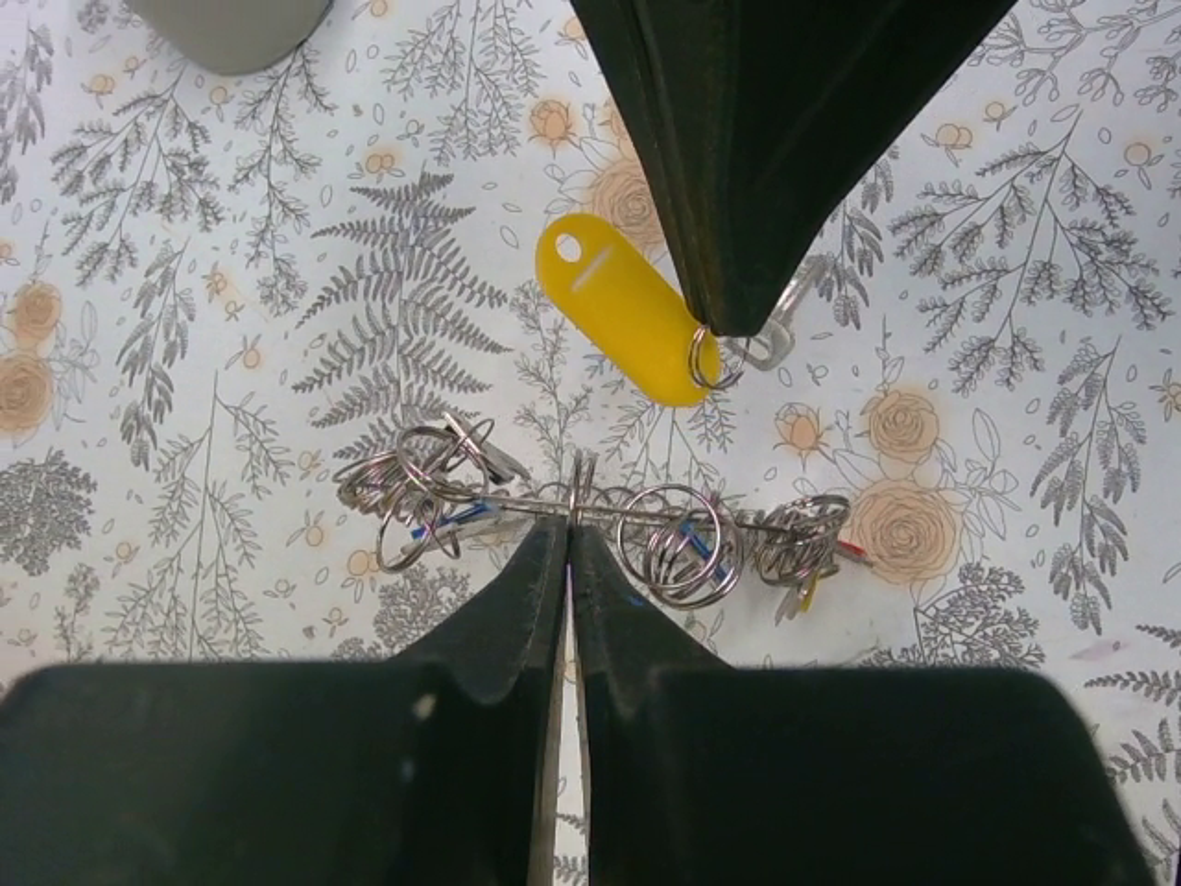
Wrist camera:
<question>What's the depth to the yellow plastic tag near (x=609, y=290) (inches)?</question>
<answer>approximately 5.9 in</answer>
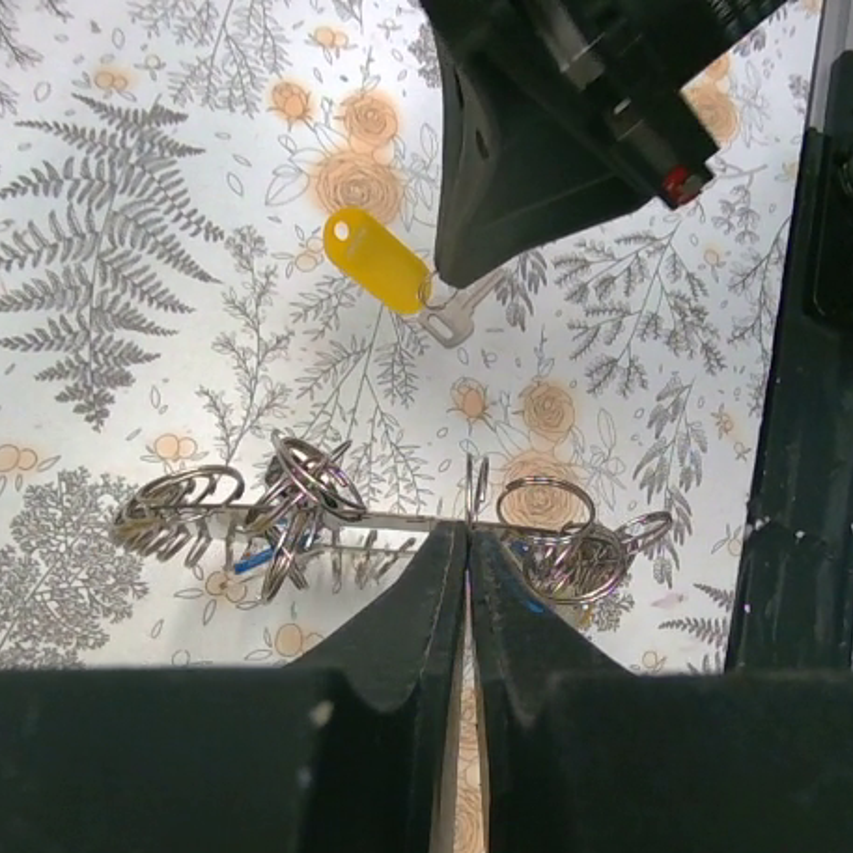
<question>What's the depth to the yellow plastic tag (inches)?</question>
<answer>approximately 9.8 in</answer>
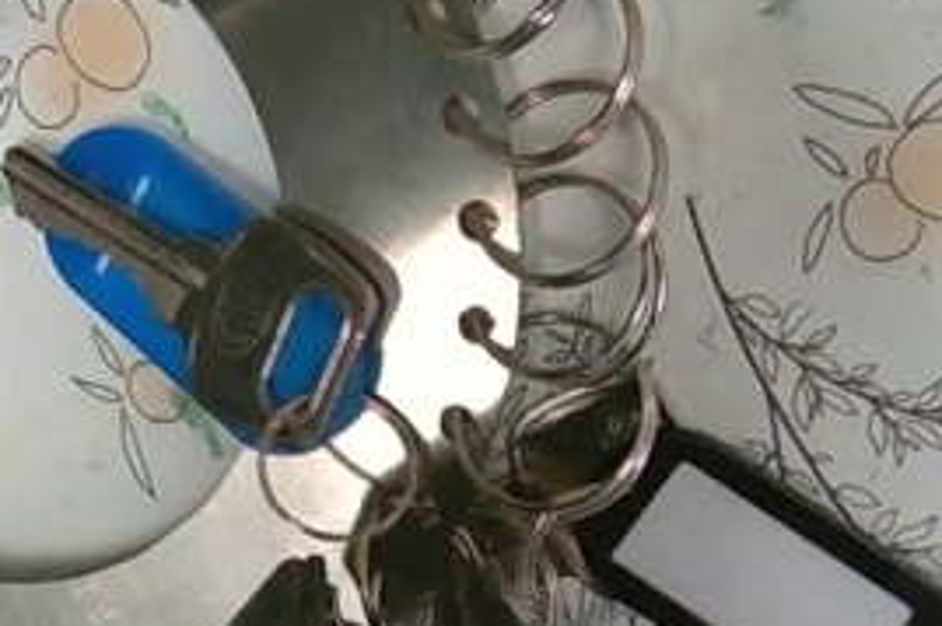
<question>What's the depth to the blue-headed key (inches)?</question>
<answer>approximately 6.1 in</answer>
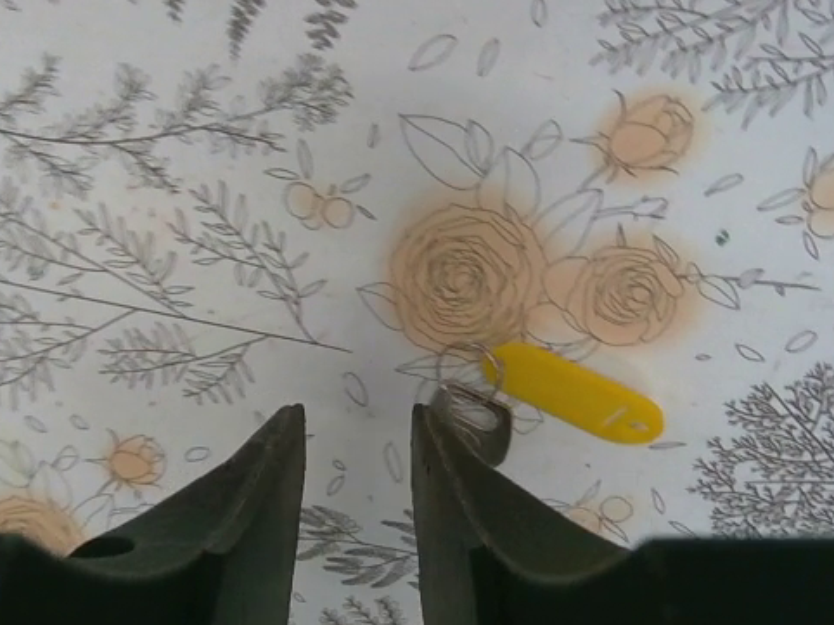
<question>What's the depth to the yellow plastic tag (inches)?</question>
<answer>approximately 7.2 in</answer>
